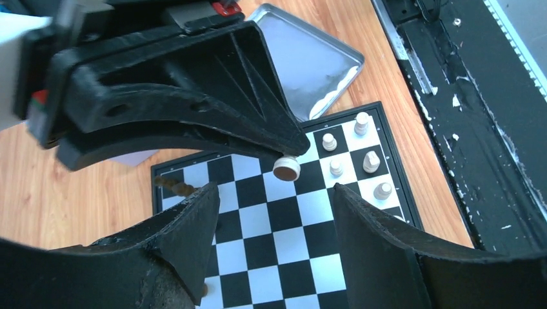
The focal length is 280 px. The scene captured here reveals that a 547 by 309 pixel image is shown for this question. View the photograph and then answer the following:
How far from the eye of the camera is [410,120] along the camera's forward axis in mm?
334

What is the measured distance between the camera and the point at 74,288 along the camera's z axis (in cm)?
4.6

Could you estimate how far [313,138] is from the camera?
1.109 feet

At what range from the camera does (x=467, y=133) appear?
1.028ft

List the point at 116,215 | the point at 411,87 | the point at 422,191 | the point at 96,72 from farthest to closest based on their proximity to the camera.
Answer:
the point at 116,215 > the point at 411,87 > the point at 422,191 > the point at 96,72

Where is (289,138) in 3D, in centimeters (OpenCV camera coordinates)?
(0.7, -1.1, 16.2)

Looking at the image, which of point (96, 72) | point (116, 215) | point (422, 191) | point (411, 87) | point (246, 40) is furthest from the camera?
point (116, 215)

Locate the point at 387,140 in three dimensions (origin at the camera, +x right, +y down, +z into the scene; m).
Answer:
(0.123, -0.019, 0.313)

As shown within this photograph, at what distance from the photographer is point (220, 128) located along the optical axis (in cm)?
13.3

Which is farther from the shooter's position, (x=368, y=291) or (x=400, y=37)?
(x=400, y=37)

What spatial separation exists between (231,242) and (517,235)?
0.989 ft

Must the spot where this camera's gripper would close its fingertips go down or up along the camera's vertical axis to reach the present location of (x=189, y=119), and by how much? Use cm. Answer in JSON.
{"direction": "up", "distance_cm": 3.4}

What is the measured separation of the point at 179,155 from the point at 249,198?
0.453ft

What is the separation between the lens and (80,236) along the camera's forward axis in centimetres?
41.5

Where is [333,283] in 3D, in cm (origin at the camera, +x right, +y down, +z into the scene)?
(5.8, 13.2, 29.0)

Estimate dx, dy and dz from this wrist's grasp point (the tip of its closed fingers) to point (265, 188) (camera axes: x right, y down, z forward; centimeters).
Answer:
(-1.4, 2.0, 18.7)

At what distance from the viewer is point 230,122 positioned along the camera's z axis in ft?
0.428

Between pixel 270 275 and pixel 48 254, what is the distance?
29.4 centimetres

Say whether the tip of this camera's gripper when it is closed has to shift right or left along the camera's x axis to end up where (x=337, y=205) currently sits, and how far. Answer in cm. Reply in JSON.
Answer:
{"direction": "right", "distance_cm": 3.1}

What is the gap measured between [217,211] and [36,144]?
1.749 ft

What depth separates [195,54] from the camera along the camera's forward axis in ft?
0.402

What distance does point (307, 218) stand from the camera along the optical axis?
314mm

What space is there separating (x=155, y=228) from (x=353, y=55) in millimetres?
353

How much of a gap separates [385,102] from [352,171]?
10.4 cm

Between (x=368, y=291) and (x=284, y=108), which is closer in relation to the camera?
(x=368, y=291)

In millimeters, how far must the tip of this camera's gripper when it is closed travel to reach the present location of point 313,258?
182
